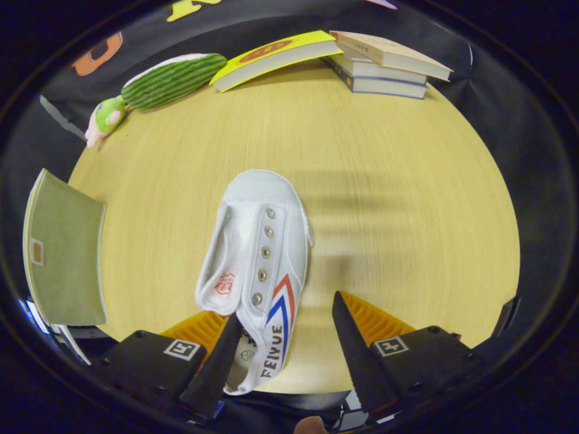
### In three-dimensional space, how far apart are pixel column 193, row 149 and the table at column 405, row 199?
About 29.0 centimetres, straight-line.

### Compute the norm of the vector from pixel column 324, row 216 to pixel column 316, row 170.
6.1 centimetres

### If you stretched a string from pixel column 248, row 263 straight to pixel column 183, row 331, how long would it be?
They're about 6.8 centimetres apart.

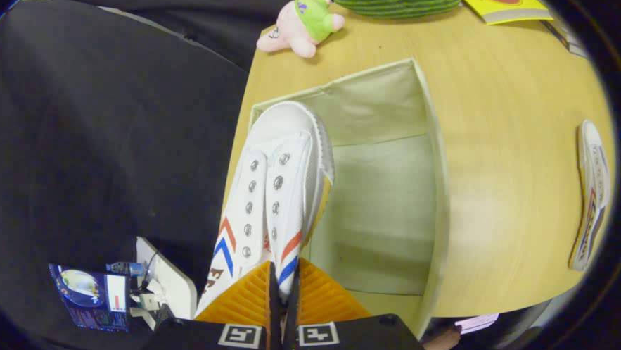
### In three-dimensional space, how far apart are pixel column 192, row 89 and pixel column 198, row 268?
About 98.9 centimetres, straight-line.

### Compute the norm of the vector from the pink plush toy at column 302, row 26 to pixel column 262, row 67.
23.4 centimetres

### If you stretched a string from pixel column 105, row 157 straight to pixel column 188, row 151, how long would it be?
They're about 36.4 centimetres apart.

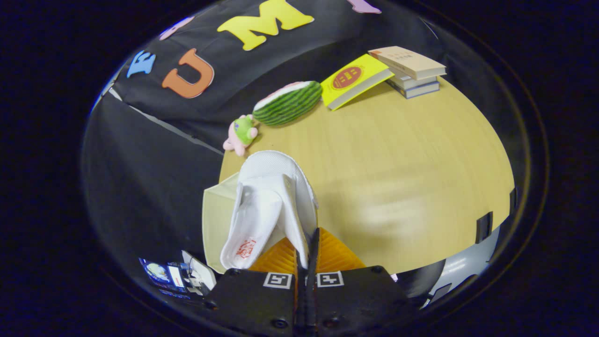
### In three-dimensional space, how far apart are pixel column 346, row 142 and the wooden table at column 398, row 154?
About 14.2 centimetres, straight-line.

### Compute the norm of the vector from pixel column 398, row 269 to pixel column 357, row 76.
60.0 centimetres

### If you stretched a string from pixel column 343, row 120 straight to pixel column 416, row 136, how long would it be?
They're about 22.0 centimetres apart.

